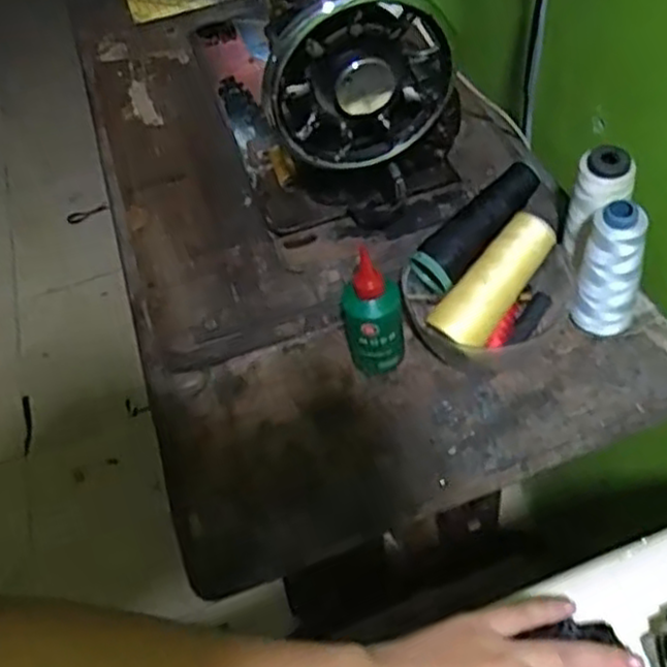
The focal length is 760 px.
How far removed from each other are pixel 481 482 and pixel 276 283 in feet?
0.751

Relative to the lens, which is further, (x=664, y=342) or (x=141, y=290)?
(x=141, y=290)

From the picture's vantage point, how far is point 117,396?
1528 mm

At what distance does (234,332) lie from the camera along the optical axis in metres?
0.599

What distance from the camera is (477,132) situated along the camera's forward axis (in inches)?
26.91

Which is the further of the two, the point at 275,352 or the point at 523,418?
the point at 275,352

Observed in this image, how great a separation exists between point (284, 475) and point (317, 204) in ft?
0.768

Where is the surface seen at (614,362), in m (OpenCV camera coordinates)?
(0.208, 0.022, 0.556)

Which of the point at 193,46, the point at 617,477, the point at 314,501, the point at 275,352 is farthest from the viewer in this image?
the point at 617,477

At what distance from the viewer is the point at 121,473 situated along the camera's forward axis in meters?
1.383

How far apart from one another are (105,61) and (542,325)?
0.595 m

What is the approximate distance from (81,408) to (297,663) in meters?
1.258

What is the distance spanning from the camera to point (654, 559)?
1.493 feet

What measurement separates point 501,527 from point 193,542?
0.612m

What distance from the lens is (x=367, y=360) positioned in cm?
56.4

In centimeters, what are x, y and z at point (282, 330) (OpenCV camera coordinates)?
(-4.0, -0.3, 60.3)

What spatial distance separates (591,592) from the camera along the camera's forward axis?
452mm

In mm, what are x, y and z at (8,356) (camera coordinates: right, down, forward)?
(-665, 45, 1608)

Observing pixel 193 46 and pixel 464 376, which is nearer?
pixel 464 376

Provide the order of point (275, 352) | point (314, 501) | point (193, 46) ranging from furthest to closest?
point (193, 46) > point (275, 352) > point (314, 501)

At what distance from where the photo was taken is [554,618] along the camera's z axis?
0.426m

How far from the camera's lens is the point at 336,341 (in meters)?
0.603

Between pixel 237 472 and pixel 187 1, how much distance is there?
61.4 centimetres
